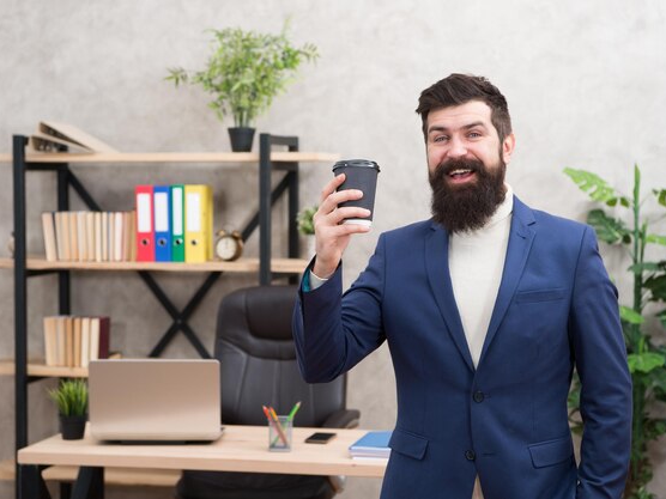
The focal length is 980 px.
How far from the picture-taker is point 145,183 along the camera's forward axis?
435cm

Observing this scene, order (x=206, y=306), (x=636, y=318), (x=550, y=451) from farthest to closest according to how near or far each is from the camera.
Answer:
(x=206, y=306) → (x=636, y=318) → (x=550, y=451)

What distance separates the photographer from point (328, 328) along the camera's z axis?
65.5 inches

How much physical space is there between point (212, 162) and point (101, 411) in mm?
1719

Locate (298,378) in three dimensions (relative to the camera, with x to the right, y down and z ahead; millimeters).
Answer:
(-118, 448, 3386)

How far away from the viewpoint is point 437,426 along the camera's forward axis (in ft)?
5.61

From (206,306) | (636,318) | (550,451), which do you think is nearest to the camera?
(550,451)

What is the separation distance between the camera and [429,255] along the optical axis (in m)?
1.80

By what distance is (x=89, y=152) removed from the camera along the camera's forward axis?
3985 millimetres

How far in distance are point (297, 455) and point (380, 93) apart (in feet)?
6.24

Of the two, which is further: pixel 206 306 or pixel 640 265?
pixel 206 306

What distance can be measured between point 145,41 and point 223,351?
1.60 meters

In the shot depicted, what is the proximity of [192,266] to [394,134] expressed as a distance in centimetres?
101

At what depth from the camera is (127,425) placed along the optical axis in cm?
277

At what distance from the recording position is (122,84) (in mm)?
4325

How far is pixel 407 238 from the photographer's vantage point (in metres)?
1.86

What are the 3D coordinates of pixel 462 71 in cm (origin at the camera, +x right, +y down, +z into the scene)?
(53, -73, 403)

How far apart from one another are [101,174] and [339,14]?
1.28m

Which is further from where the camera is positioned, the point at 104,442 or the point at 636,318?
the point at 636,318

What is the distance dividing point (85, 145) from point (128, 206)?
19.7 inches

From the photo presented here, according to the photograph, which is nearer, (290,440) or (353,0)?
(290,440)

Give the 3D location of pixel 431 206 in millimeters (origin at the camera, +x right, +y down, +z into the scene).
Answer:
(182, -79, 1804)

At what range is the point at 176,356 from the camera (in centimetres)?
435
